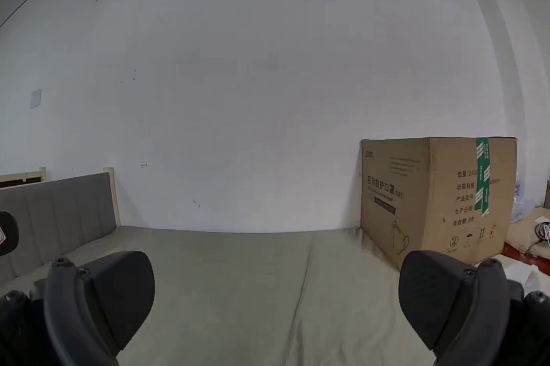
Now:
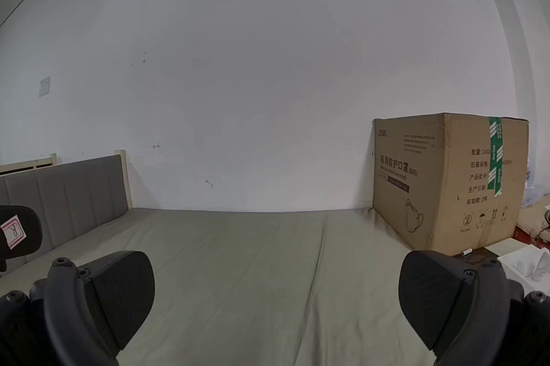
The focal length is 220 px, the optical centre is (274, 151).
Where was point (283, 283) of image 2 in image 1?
[268, 306]
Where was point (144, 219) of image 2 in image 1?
[132, 237]
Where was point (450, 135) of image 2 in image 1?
[435, 159]
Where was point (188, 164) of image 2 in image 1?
[175, 183]
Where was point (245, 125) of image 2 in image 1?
[233, 146]
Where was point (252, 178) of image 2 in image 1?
[239, 199]
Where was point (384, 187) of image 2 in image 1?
[371, 208]
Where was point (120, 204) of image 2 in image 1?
[108, 221]
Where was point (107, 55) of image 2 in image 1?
[97, 70]
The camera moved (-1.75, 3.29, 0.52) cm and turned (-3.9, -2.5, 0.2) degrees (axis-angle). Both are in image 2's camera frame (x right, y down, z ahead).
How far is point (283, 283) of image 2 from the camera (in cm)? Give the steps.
Same point in image 1: (268, 306)
Lens distortion: too large to triangulate
Depth by eye ≈ 55.8 cm
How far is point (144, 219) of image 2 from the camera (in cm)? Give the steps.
Same point in image 1: (132, 237)
Lens distortion: too large to triangulate
Depth by eye ≈ 102.2 cm
